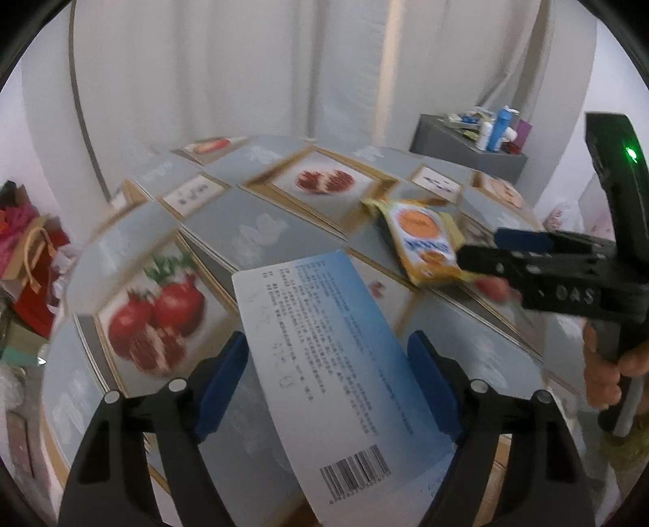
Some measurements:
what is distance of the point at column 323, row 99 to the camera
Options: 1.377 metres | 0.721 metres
0.721 metres
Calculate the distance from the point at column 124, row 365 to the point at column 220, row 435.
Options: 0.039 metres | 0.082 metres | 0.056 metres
0.082 metres
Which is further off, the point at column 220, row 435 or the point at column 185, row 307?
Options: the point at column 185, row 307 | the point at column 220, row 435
the point at column 185, row 307
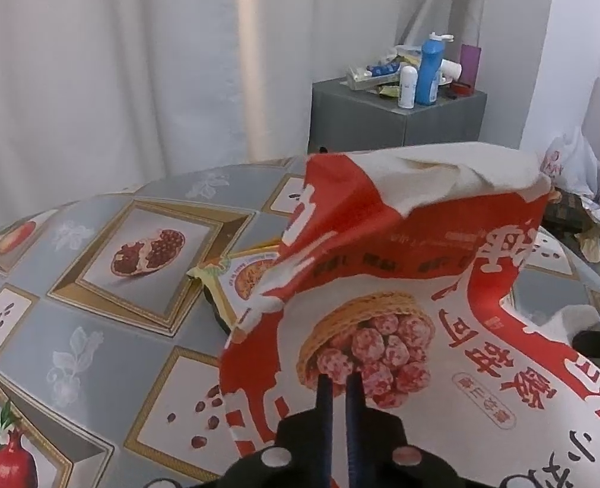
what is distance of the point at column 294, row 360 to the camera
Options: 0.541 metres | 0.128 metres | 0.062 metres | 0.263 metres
0.128 metres
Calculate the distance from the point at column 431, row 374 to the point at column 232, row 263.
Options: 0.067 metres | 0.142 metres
0.142 metres
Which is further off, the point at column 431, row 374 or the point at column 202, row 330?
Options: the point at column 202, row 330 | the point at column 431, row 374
the point at column 202, row 330
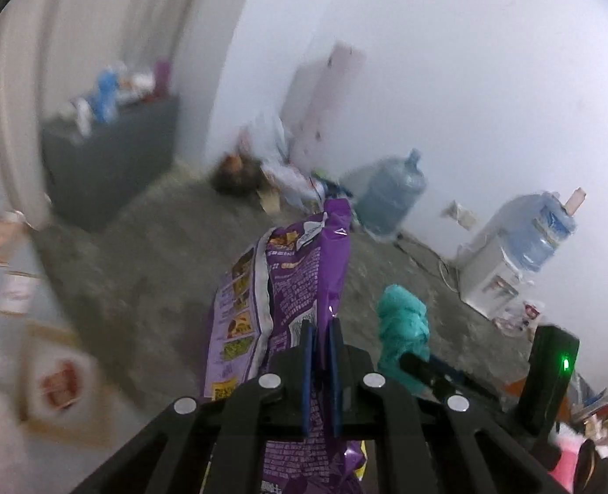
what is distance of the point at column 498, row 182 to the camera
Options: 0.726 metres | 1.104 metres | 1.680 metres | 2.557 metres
1.104 metres
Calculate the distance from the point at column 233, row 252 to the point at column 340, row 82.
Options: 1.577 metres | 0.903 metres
0.903 metres
